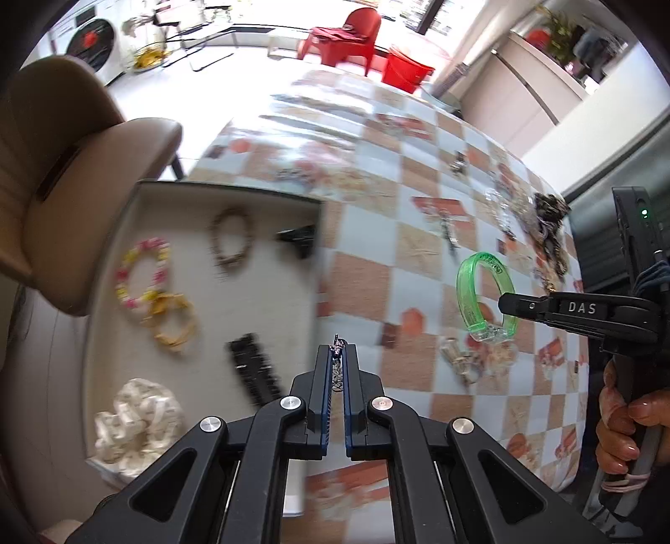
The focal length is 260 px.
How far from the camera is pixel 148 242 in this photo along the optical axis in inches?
8.23

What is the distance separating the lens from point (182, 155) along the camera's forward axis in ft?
2.91

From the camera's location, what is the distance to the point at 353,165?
316 millimetres

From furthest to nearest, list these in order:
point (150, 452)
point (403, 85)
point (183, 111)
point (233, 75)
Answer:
point (403, 85) → point (233, 75) → point (183, 111) → point (150, 452)

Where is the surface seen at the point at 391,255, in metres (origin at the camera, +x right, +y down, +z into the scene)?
(0.060, -0.034, 0.286)

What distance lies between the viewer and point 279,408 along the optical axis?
0.07 meters

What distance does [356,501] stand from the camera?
7.54 inches

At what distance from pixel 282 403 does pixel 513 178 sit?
1.914 ft

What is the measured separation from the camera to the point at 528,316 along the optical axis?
0.556 feet

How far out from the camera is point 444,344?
26.9 cm

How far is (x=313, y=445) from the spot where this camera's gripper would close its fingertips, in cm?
7.0

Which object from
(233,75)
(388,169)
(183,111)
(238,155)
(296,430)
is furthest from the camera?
(233,75)

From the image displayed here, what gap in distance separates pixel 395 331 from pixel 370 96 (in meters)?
0.41

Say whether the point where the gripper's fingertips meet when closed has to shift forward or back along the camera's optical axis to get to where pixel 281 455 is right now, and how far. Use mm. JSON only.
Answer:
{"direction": "back", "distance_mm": 76}

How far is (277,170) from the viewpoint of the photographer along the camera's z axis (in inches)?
11.23

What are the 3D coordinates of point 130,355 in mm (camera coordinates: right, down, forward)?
(-194, 65, 179)

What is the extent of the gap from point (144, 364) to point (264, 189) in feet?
0.67

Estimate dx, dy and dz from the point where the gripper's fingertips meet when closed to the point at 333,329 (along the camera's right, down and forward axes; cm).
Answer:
(-0.4, 0.7, 11.4)

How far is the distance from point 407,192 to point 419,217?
4.1 centimetres

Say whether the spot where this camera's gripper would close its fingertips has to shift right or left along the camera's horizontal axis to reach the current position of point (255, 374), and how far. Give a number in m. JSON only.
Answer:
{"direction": "left", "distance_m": 0.069}

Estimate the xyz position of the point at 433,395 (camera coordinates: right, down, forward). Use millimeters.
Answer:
(102, 118, 247)

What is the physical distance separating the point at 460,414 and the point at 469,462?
0.828 ft

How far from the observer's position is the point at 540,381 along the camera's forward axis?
0.963ft

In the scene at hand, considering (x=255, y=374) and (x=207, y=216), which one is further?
(x=207, y=216)

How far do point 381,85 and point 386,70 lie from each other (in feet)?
4.42

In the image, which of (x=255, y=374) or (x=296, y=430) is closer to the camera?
(x=296, y=430)

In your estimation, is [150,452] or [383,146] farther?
[383,146]
